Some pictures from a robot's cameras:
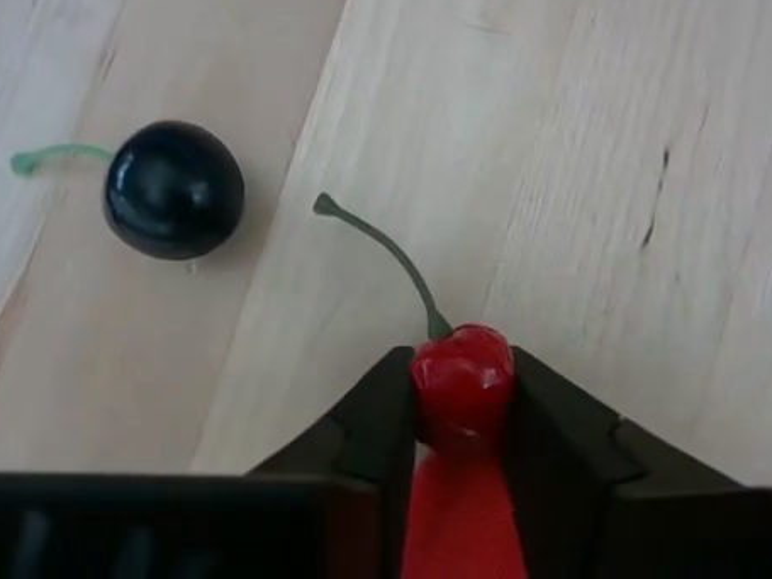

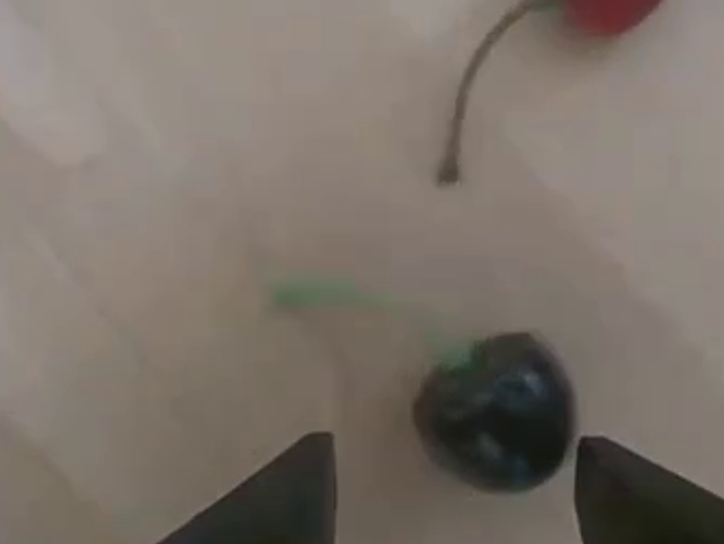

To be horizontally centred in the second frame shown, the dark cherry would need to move left.
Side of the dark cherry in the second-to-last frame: left.
